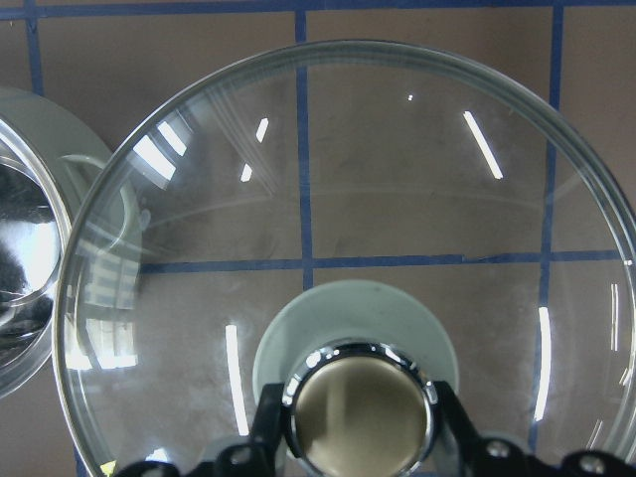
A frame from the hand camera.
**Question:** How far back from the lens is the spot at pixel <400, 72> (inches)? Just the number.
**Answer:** 7.4

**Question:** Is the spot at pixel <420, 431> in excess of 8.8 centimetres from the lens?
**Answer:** yes

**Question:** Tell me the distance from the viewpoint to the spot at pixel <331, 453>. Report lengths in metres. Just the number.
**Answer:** 0.134

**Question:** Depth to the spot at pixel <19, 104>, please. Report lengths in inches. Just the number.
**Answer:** 12.9

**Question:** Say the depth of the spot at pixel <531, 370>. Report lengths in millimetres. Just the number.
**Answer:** 456

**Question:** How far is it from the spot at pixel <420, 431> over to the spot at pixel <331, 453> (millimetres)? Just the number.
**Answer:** 27

